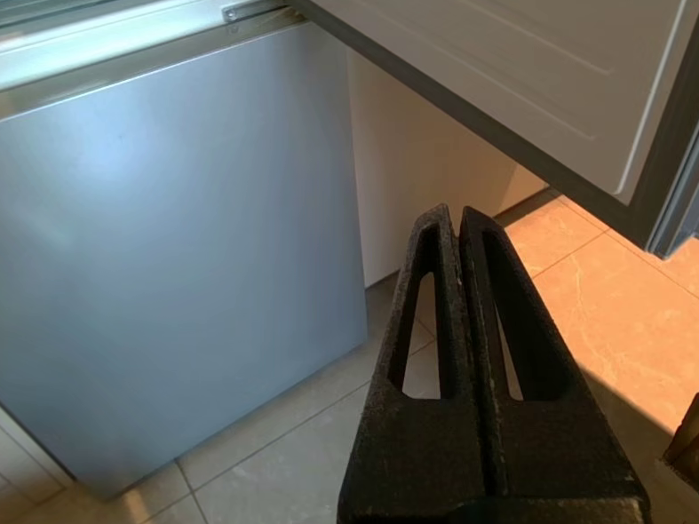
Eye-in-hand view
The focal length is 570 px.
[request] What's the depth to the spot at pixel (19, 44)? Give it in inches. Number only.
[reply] 25.8
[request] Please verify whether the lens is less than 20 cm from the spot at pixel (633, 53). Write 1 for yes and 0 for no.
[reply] 0
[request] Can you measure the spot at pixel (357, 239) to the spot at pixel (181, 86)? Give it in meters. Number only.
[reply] 0.460
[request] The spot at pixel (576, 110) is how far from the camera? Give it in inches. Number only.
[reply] 16.1
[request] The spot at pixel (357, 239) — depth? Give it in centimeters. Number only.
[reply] 108.2
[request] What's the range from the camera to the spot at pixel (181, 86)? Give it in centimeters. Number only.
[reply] 71.7
